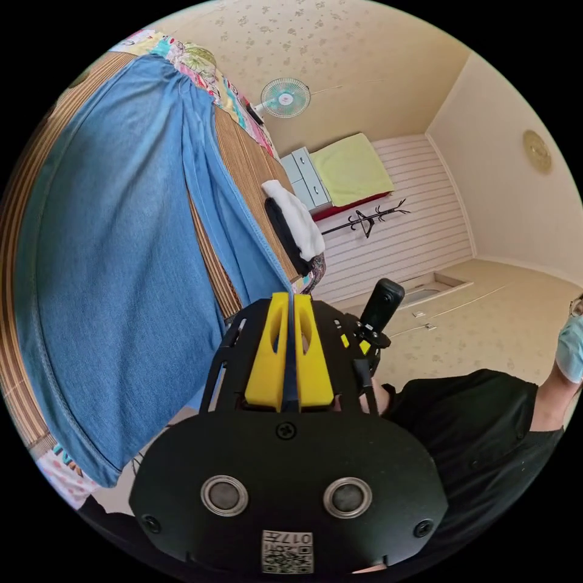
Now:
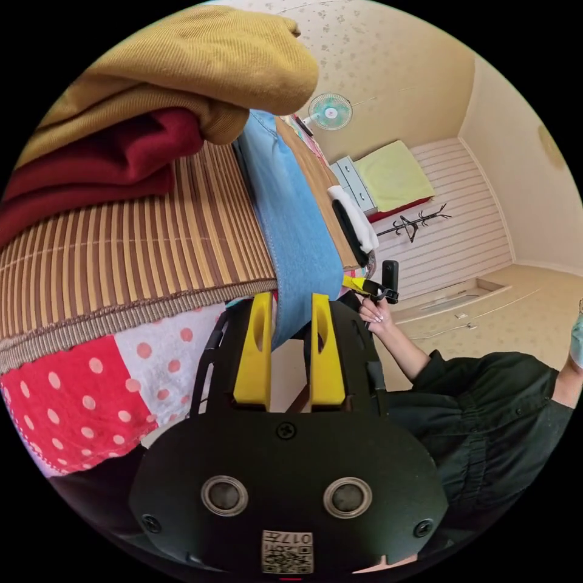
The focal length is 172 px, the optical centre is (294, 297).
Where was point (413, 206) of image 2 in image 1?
[370, 201]
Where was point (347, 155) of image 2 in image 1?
[303, 146]
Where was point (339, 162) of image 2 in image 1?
[294, 153]
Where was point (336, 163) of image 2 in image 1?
[290, 154]
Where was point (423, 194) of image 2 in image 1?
[382, 188]
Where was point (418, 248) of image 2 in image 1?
[373, 243]
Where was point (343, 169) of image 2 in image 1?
[298, 160]
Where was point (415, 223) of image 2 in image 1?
[371, 218]
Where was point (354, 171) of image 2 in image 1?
[309, 163]
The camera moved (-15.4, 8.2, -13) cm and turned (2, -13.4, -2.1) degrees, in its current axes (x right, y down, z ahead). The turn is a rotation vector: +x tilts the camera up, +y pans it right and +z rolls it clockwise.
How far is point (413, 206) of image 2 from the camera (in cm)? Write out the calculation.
Match in image 1: (370, 201)
Lens distortion: too large to triangulate
Estimated depth: about 217.8 cm
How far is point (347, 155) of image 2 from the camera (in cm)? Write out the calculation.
Match in image 1: (303, 146)
Lens distortion: too large to triangulate
Estimated depth: about 204.5 cm
